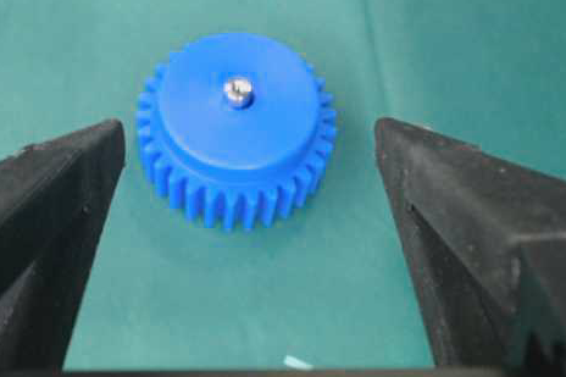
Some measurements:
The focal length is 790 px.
**To grasp the gear, what opening width is needed?**
around 90 millimetres

**Please report the distance between the lens and the gear.**
around 344 millimetres

